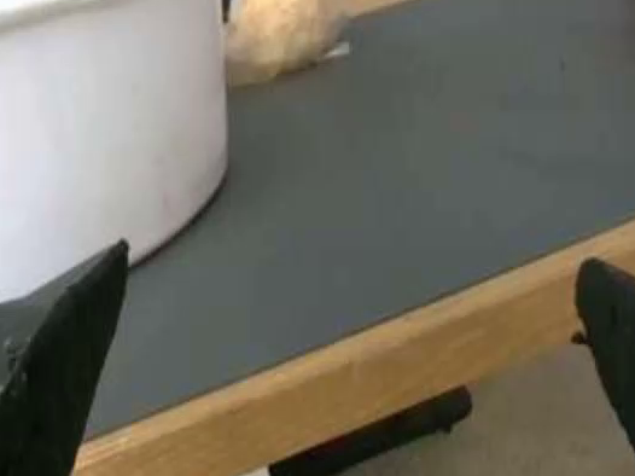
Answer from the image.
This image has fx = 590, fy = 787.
Distance between the spot at pixel (436,250) and the spot at pixel (467,34) please
Give it in millimetres.

256 mm

Distance between the spot at pixel (216,446) and the spot at pixel (610,464) please
Give it in millimetres.

1191 mm

Distance between the spot at pixel (424,144) and the spot at pixel (0,93) please
Give it in millimetres.

198 mm

the depth at the spot at pixel (0,93)? Give it in millimetres.

It's about 201 mm away.

Okay, the spot at pixel (467,34) versus the spot at pixel (436,250): which one's closer to the camera?

The spot at pixel (436,250).

what is distance of the spot at pixel (610,464) to the camera
Give it in millimetres.

1170 mm or so.

